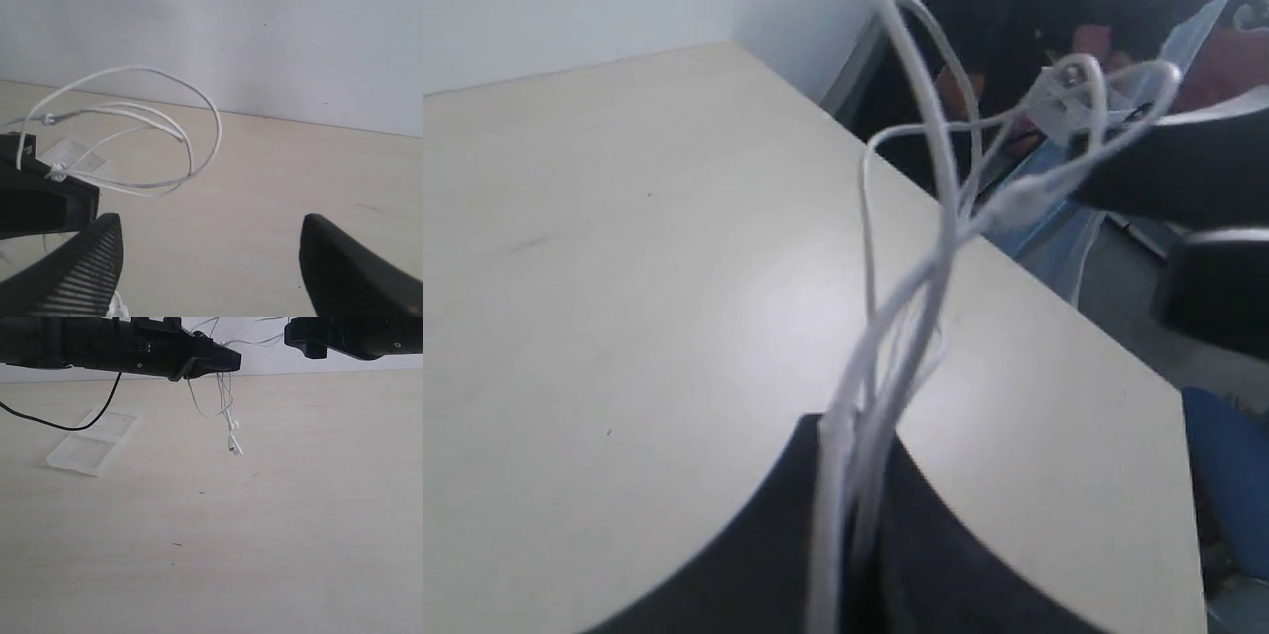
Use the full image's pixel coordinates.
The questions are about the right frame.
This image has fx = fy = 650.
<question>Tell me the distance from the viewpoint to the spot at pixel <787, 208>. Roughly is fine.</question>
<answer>around 24 in</answer>
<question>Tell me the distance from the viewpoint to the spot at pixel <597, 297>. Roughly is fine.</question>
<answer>around 17 in</answer>
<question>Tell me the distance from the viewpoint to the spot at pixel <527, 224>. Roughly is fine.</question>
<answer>around 17 in</answer>
